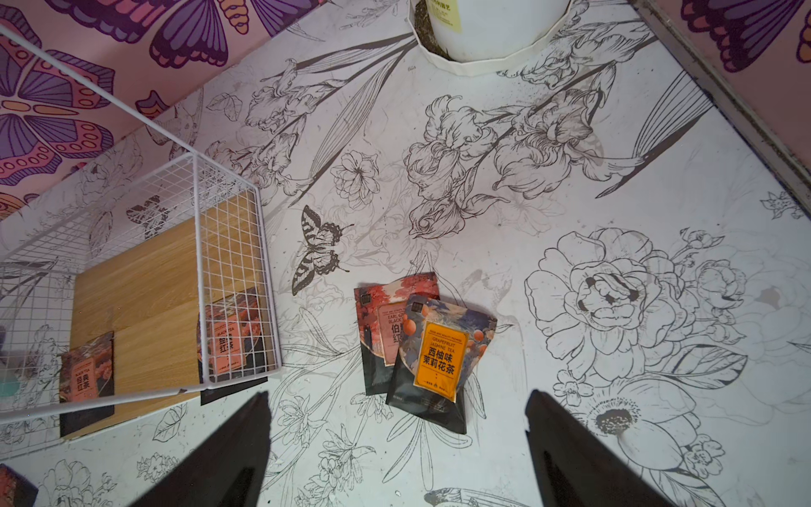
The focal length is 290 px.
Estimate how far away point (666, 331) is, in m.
0.20
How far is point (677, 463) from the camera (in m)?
0.19
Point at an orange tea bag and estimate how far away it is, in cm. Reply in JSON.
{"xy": [439, 355], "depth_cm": 23.1}
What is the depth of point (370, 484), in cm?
24.1
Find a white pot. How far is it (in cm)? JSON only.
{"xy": [487, 31], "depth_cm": 24.9}
